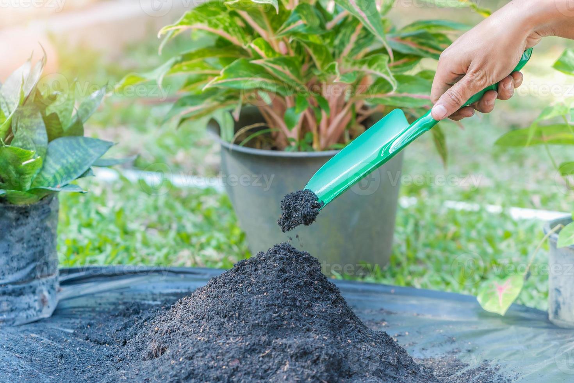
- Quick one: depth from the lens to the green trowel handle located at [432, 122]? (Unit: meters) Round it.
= 0.83
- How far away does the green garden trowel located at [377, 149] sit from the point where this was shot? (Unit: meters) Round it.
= 0.86
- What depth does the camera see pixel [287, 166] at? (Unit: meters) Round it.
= 1.00
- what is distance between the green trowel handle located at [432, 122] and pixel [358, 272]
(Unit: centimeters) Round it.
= 33
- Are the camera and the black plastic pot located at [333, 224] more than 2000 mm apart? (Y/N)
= N.
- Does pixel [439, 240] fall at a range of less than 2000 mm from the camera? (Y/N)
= Y.
